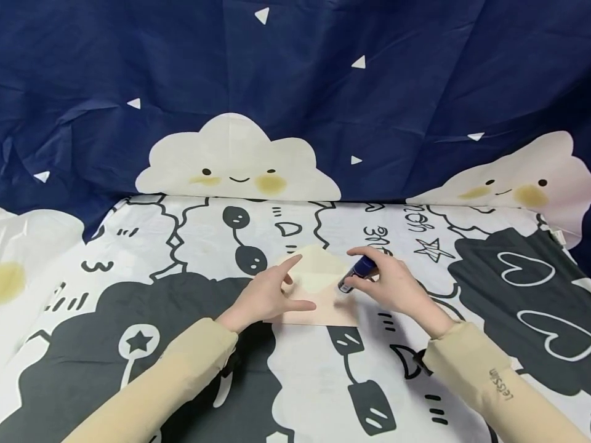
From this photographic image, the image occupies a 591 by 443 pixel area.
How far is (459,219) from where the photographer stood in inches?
27.67

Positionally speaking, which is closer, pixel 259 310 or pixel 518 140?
pixel 259 310

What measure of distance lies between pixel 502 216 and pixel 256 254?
0.609 metres

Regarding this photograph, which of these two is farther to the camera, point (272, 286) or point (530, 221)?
point (530, 221)

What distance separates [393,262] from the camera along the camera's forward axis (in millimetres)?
384

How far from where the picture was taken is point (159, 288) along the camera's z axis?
1.802 feet

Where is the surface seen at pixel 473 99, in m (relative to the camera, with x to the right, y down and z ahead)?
(0.313, -0.237, 0.507)

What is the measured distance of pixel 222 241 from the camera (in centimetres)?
63.8

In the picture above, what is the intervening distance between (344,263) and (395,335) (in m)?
0.172

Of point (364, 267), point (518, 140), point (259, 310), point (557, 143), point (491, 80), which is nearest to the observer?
point (259, 310)

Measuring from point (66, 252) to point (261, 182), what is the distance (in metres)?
0.431

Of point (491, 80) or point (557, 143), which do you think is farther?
point (557, 143)

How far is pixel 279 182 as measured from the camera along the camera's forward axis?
2.281 feet

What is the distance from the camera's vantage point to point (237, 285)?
558 millimetres

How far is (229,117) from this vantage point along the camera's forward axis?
546mm

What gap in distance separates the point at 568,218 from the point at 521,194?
11.6 centimetres

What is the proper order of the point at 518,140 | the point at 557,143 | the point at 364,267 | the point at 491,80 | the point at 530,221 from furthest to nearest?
the point at 530,221
the point at 557,143
the point at 518,140
the point at 491,80
the point at 364,267

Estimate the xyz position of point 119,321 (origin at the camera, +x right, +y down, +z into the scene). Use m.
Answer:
(-0.296, 0.187, 0.505)

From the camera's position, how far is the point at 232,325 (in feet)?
1.184

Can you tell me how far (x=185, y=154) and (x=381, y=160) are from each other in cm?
41.3

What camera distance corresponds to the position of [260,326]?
0.496 metres

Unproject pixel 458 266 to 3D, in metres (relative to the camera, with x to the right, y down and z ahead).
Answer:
(0.338, 0.103, 0.598)

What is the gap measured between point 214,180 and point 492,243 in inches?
25.80
